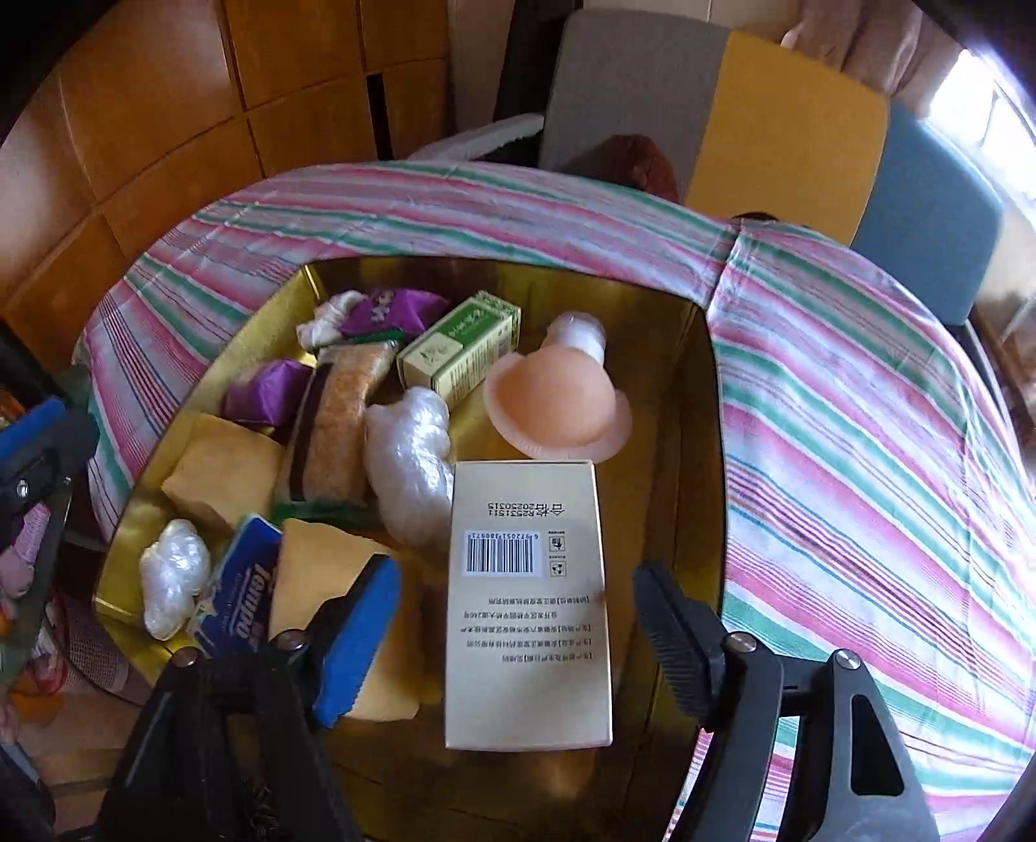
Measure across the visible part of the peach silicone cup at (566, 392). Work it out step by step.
Real size ≈ 6.2 cm
Endpoints: (490, 420), (610, 377)
Apparent size = √((610 - 490)² + (420 - 377)²) = 127 px
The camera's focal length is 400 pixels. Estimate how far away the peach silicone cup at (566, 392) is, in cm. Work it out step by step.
Distance = focal length × real size / apparent size = 400 × 6.2 / 127 = 19.5 cm
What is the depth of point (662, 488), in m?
0.199
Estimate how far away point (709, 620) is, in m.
0.076
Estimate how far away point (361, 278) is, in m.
0.249
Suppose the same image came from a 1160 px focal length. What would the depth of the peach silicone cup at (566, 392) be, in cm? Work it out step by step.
Distance = focal length × real size / apparent size = 1160 × 6.2 / 127 = 56.6 cm
